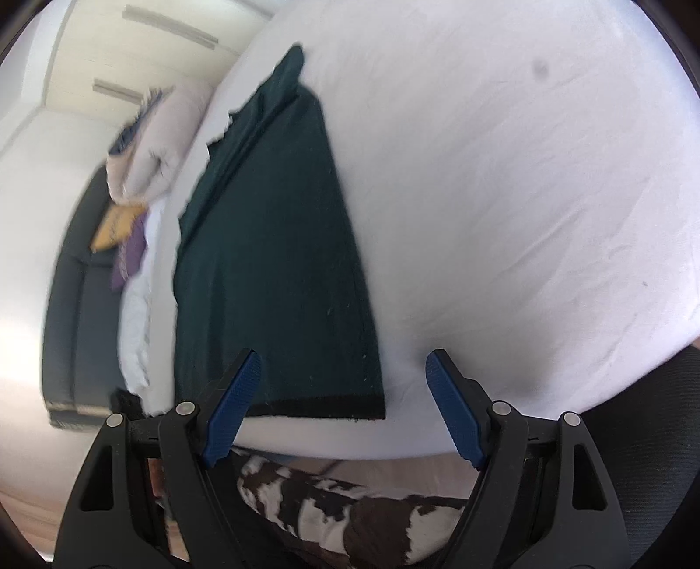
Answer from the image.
Q: Which has more distance from the camera: the bed near (503, 184) or the yellow cushion near (115, 226)?
A: yellow cushion
Q: How far does the yellow cushion near (115, 226) sit from the purple cushion near (129, 258)? Give it in cm. Leave out the unit.
A: 29.7
Q: Please verify whether the lens is less than 180 centimeters from the purple cushion near (129, 258). (yes/no)
A: Yes.
Q: distance from camera to the spot at (188, 264)? Give it in cm. Leave out the unit.
A: 42.0
